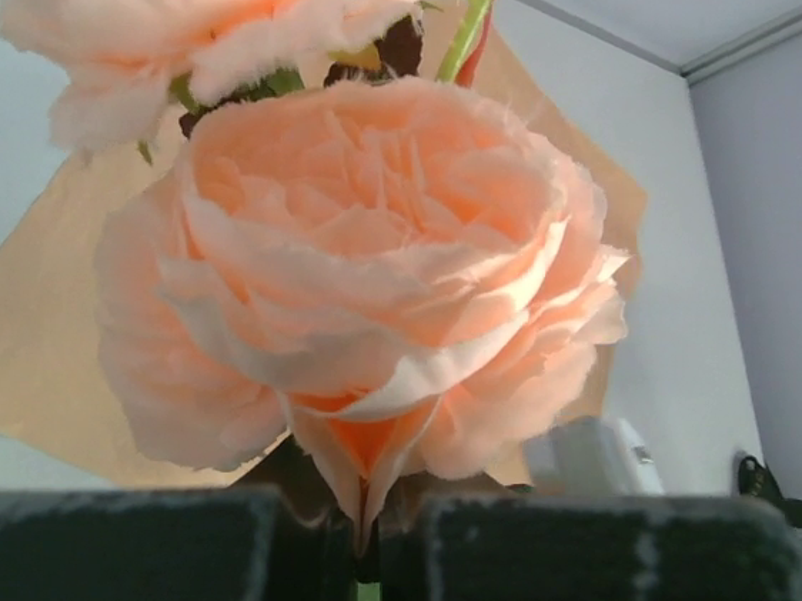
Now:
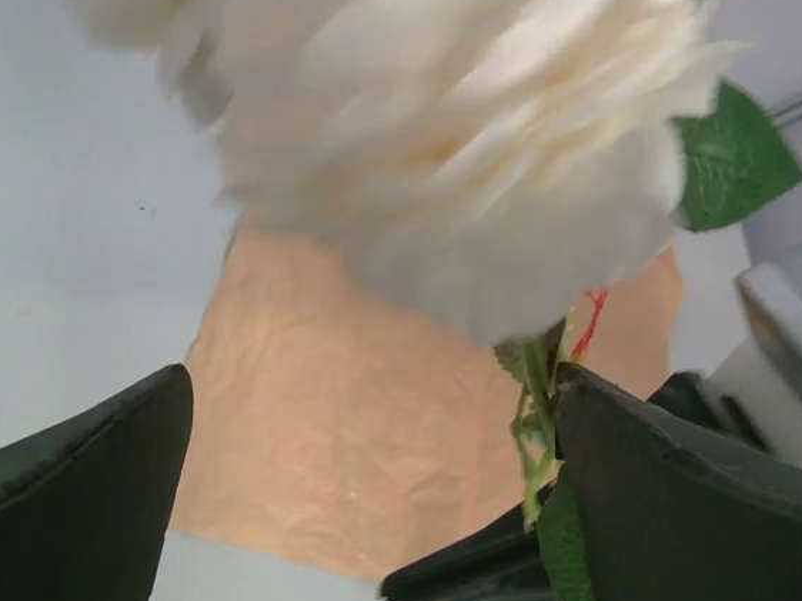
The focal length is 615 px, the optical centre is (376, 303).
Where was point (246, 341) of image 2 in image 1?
hidden
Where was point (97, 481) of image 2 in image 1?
on the gripper
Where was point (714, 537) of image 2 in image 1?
on the gripper
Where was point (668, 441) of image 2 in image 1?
on the gripper
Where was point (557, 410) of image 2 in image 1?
on the gripper
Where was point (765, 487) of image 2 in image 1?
on the gripper
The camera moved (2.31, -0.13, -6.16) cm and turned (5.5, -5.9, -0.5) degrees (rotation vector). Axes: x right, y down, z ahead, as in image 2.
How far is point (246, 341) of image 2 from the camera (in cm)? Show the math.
Same point in image 1: hidden, so can't triangulate
Depth by eye ≈ 47.8 cm
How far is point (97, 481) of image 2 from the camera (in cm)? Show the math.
Same point in image 1: it moves with the camera, so can't triangulate
Depth by eye ≈ 9.9 cm
